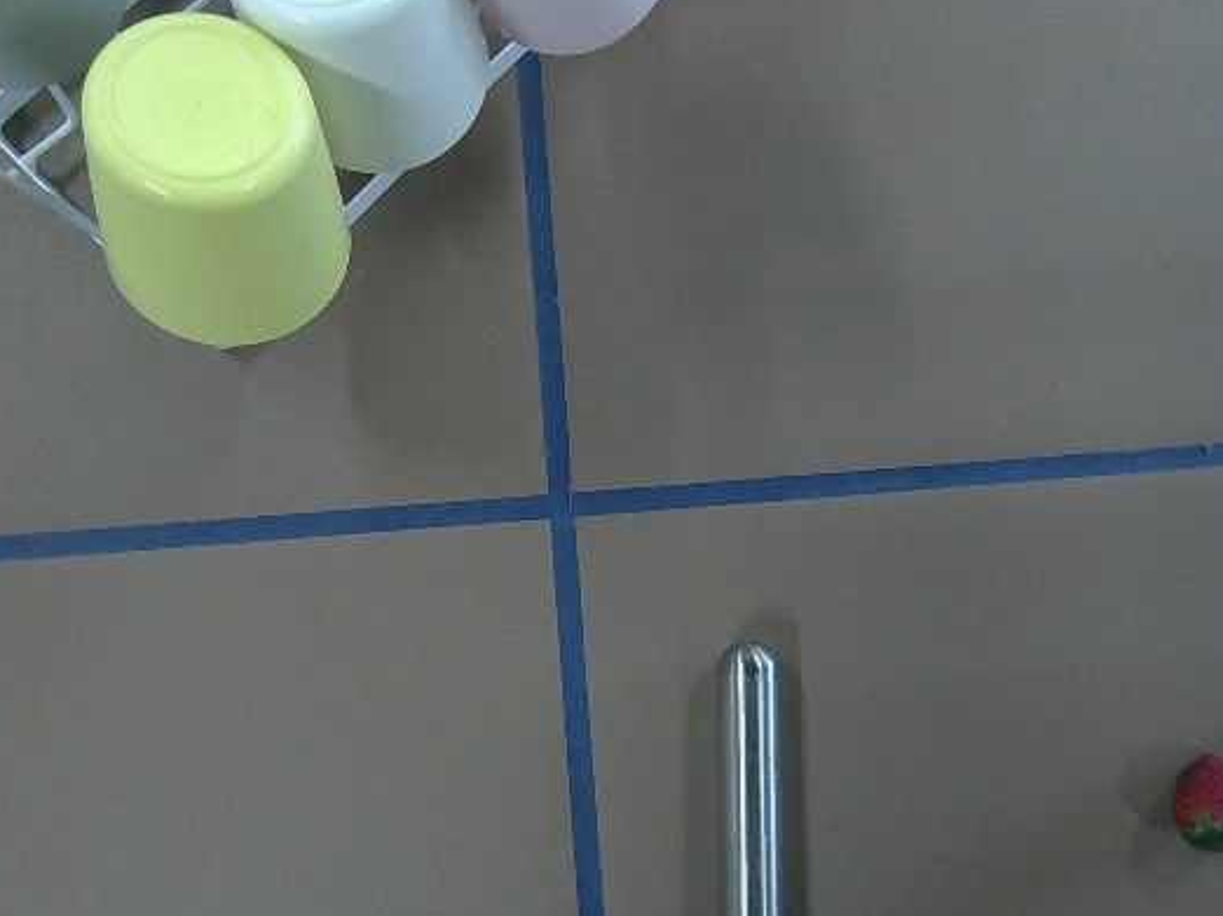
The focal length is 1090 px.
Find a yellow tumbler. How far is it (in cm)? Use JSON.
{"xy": [212, 169], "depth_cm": 28.1}
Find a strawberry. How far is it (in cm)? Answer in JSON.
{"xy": [1217, 809], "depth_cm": 41.1}
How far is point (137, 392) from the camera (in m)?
0.428
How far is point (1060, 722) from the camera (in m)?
0.435
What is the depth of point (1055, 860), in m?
0.431
